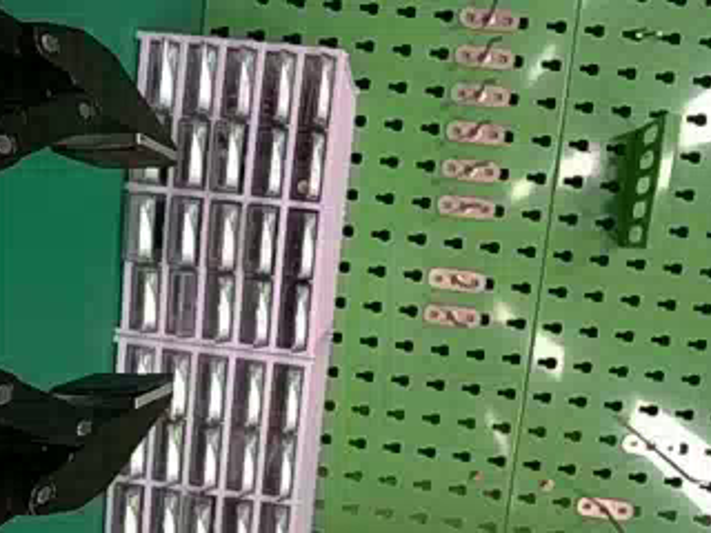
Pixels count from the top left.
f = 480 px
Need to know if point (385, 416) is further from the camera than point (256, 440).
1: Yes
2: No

1

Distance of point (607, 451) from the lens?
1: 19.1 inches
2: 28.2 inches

2

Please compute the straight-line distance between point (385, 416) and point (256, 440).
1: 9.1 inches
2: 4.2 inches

1

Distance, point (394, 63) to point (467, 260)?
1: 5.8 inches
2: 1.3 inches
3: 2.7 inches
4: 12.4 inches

4

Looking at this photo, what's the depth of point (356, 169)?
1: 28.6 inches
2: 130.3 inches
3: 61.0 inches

1

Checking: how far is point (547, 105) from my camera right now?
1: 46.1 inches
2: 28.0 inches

2

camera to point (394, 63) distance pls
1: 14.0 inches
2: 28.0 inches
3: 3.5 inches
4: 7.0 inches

2

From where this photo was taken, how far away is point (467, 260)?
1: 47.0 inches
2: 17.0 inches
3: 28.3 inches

3

